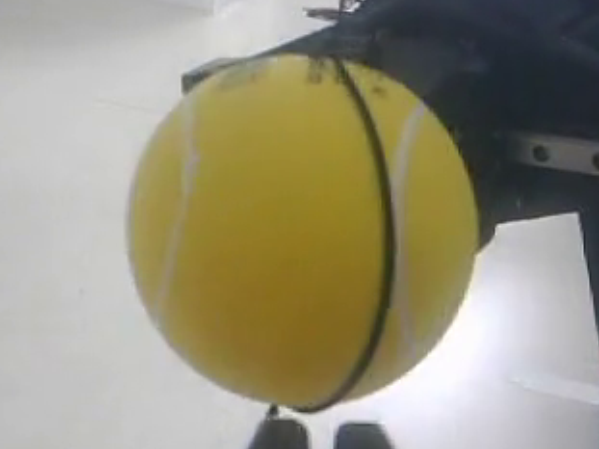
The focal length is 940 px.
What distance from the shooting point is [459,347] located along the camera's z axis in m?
0.561

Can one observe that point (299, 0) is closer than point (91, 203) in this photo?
No

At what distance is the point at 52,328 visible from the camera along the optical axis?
1.701 feet

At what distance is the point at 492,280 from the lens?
649 mm

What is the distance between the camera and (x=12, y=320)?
20.45 inches

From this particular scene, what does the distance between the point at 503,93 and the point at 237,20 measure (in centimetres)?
98.4

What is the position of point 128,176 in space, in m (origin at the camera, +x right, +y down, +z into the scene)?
(-0.129, -0.036, 0.722)

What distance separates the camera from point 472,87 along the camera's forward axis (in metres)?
0.271

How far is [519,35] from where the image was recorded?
27.0cm

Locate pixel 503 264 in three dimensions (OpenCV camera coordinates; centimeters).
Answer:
(14.7, 2.9, 67.4)

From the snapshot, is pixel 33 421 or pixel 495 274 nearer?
pixel 33 421

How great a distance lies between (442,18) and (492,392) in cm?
29.5

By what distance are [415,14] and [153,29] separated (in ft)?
2.918

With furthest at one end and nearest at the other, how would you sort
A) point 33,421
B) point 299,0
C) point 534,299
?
1. point 299,0
2. point 534,299
3. point 33,421

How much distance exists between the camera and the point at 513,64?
0.890ft

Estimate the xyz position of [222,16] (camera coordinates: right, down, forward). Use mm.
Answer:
(-98, -265, 1234)

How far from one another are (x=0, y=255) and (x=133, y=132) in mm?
247

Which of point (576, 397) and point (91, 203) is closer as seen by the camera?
point (576, 397)

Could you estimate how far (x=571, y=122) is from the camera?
27.1 centimetres

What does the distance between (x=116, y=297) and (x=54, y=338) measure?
2.21 inches

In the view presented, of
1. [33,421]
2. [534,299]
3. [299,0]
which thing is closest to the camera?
[33,421]

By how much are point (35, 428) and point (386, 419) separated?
172mm

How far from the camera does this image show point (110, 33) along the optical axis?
3.566ft
